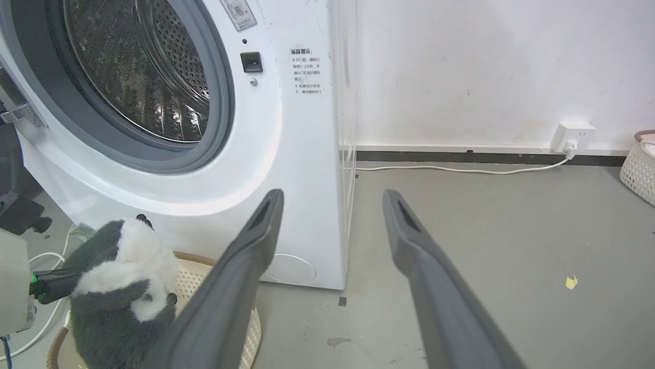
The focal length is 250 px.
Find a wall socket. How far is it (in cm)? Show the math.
Pixel: (574, 129)
Edge pixels: (555, 130), (587, 144)
Apparent size = √((587 - 555)² + (144 - 130)²) = 35 px
True size ≈ 11.0 cm
Depth = focal length × true size / apparent size = 250 × 11.0 / 35 = 78.6 cm
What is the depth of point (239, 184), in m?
0.405
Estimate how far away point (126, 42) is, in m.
0.377
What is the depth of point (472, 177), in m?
0.834
